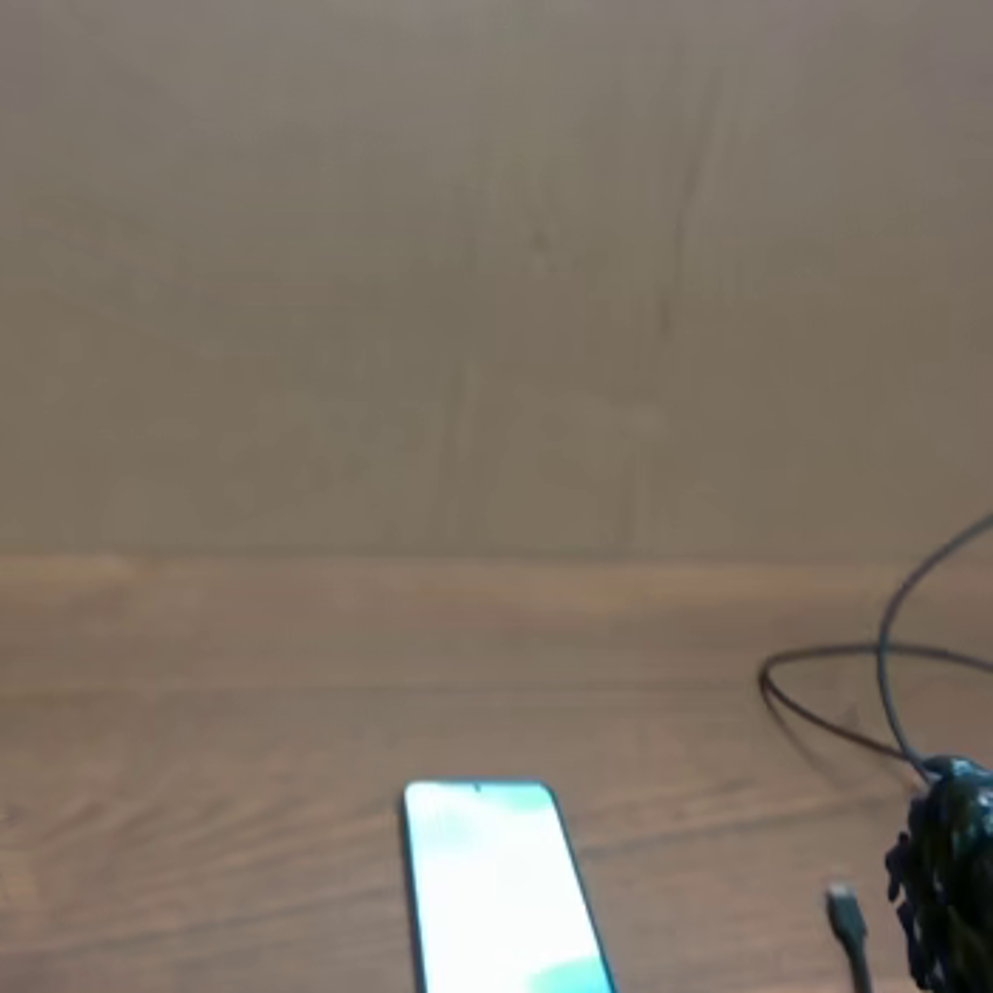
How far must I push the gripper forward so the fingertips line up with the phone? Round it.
19 cm.
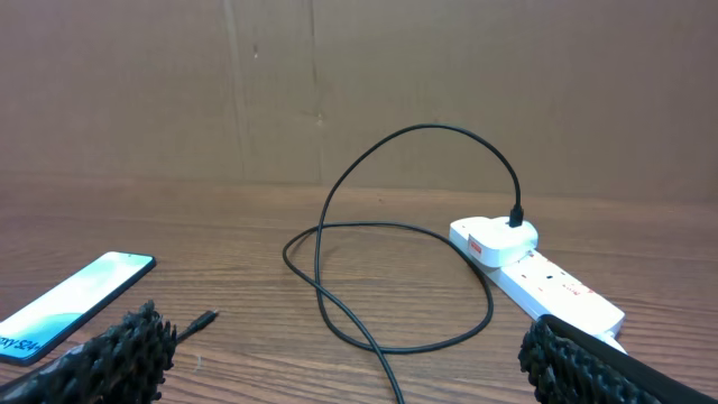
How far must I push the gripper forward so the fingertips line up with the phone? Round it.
19 cm.
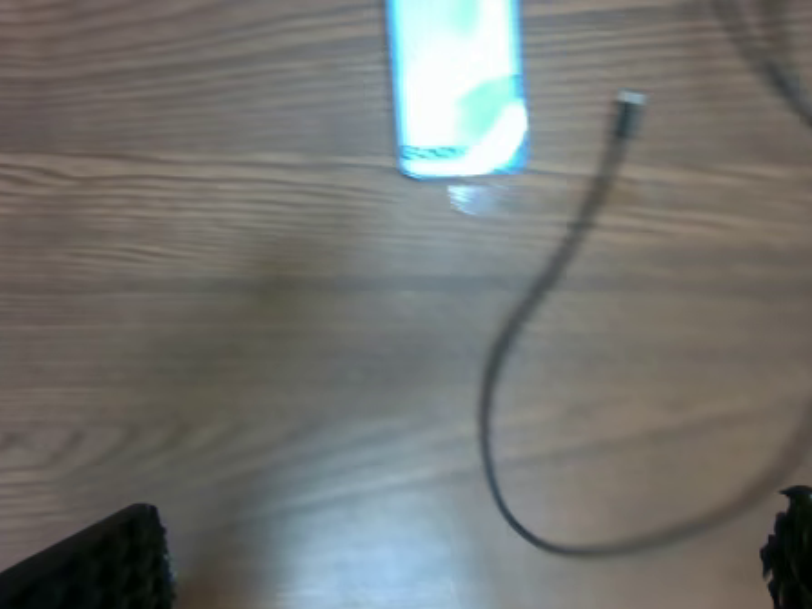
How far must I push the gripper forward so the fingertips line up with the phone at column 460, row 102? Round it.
31 cm.
